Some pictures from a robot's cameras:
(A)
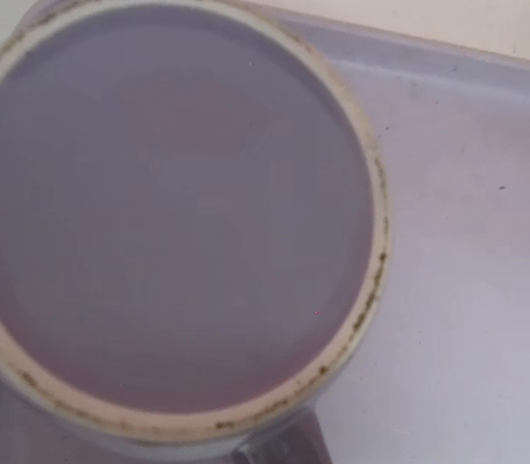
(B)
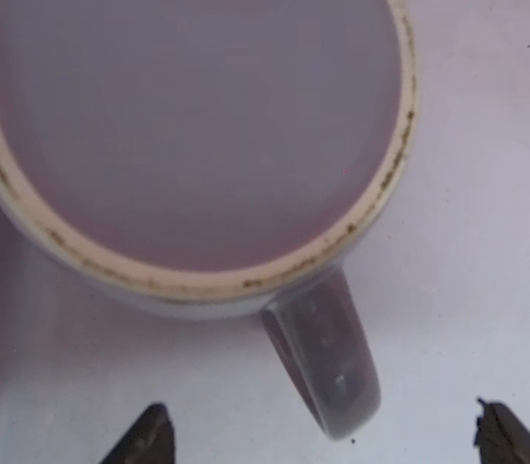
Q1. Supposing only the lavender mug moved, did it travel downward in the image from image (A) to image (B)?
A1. no

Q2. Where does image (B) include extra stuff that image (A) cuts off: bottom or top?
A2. bottom

